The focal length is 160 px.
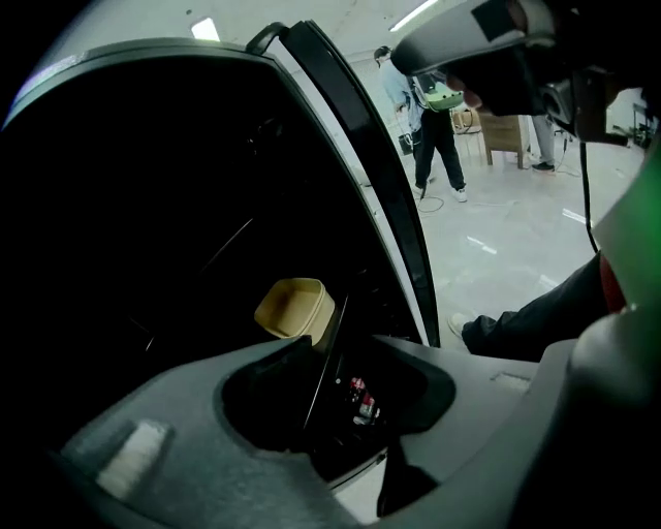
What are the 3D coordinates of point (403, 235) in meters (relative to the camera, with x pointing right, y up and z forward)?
(0.121, 0.047, 0.250)

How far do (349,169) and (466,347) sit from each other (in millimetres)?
896

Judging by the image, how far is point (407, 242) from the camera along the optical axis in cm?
25.9

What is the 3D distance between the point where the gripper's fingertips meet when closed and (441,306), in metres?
0.917

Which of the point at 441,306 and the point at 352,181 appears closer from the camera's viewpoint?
the point at 352,181

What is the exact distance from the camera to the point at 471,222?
0.997 m

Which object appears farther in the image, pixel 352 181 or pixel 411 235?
pixel 411 235

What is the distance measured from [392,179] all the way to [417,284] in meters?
0.245

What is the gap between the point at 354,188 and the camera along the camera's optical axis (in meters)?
0.202

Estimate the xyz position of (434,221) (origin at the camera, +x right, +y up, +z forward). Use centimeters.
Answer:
(92.2, 37.2, 124.1)

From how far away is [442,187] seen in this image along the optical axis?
59.32 inches

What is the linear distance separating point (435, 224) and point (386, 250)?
1.279 meters

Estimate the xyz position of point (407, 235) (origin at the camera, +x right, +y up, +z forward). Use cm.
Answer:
(12.8, 4.7, 24.9)

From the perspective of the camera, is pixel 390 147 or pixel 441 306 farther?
pixel 441 306

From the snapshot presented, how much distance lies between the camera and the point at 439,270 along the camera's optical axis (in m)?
0.920

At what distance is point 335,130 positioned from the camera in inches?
6.20

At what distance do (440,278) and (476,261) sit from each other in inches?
10.76

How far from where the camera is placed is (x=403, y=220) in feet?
0.763

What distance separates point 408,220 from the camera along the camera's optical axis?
232 millimetres

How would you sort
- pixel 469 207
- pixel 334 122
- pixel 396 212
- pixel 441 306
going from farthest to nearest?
pixel 469 207 → pixel 441 306 → pixel 396 212 → pixel 334 122

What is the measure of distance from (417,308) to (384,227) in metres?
0.286

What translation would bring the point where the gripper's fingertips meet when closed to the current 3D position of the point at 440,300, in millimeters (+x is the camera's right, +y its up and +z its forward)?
(621, -165, 679)

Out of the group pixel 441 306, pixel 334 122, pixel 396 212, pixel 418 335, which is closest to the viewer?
pixel 334 122

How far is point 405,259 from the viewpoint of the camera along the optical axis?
0.285 meters

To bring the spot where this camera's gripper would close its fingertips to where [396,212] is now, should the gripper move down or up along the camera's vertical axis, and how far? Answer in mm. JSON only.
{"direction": "up", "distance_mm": 131}

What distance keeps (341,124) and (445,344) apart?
925mm
